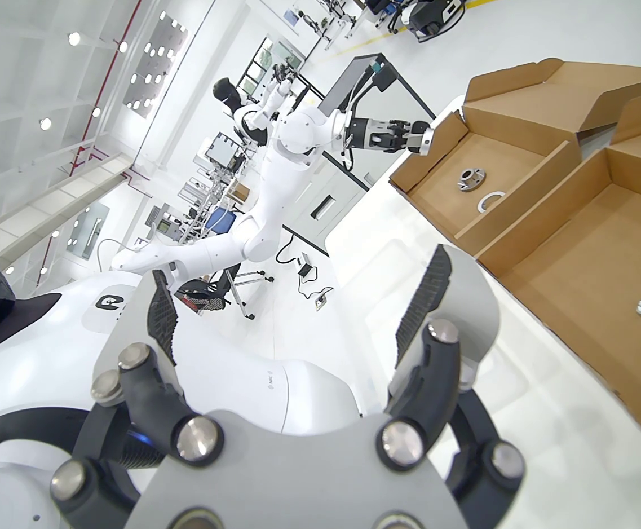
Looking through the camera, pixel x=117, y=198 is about 5.42 meters away.
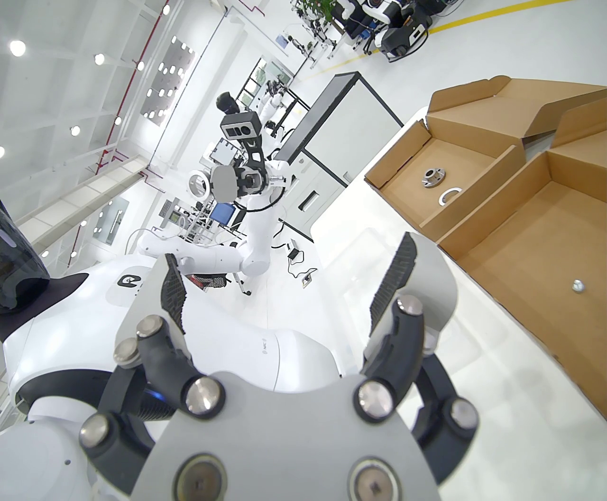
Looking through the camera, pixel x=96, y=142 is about 5.28 meters away.
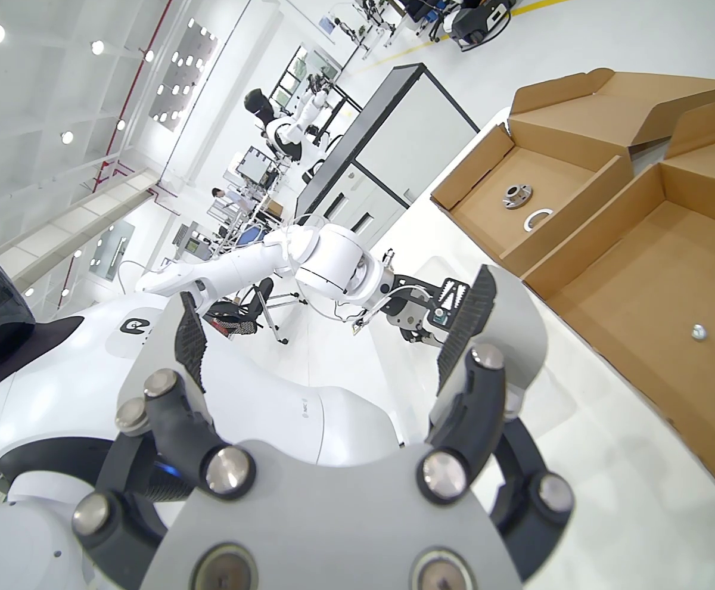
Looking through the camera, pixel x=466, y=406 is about 0.07 meters away.
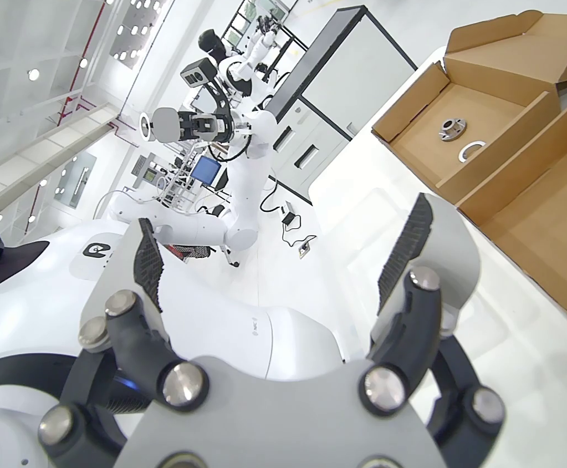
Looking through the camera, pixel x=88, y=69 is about 5.20 meters away.
